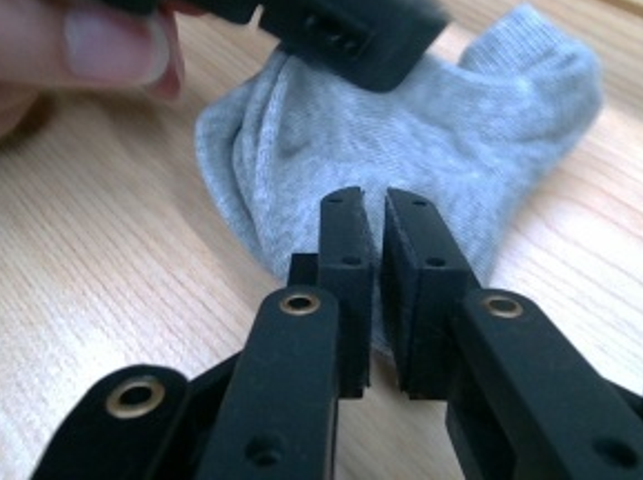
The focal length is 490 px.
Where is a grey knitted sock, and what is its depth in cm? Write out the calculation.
Position in the image: (459, 138)
Opposite edges: (214, 197), (584, 129)
Apparent span = √((584 − 214)² + (197 − 129)²) = 376 px
Physical span ≈ 8.1 cm
Depth = focal length × physical span / apparent span = 490 × 8.1 / 376 = 10.6 cm
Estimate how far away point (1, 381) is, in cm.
11.2
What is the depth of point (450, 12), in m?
0.168
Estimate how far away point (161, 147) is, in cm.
14.6
